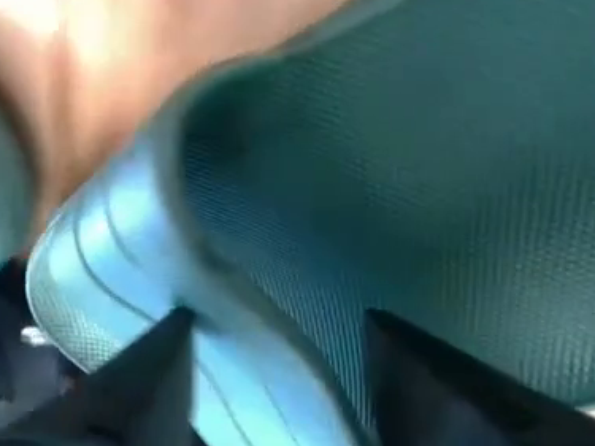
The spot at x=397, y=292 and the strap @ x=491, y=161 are 3.4 cm apart.
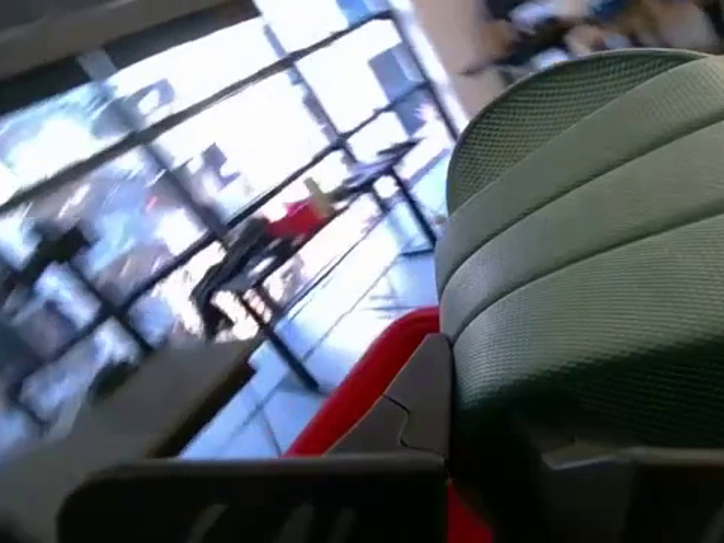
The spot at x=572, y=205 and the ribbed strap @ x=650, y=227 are 1.4 cm apart.
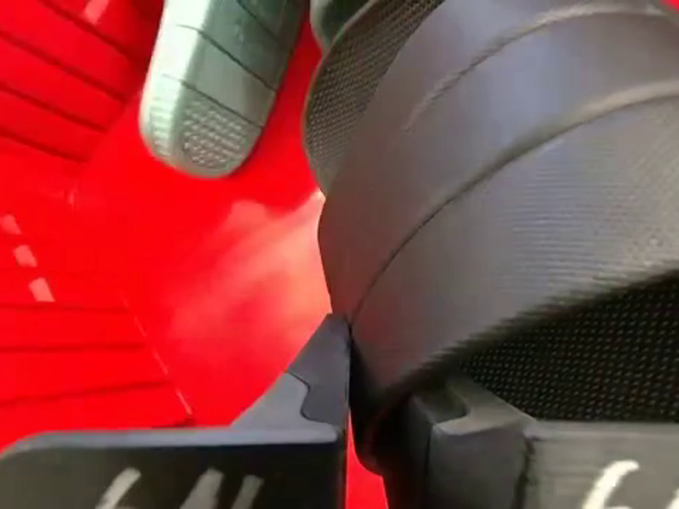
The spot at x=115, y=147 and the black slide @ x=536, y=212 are 35.3 cm apart.
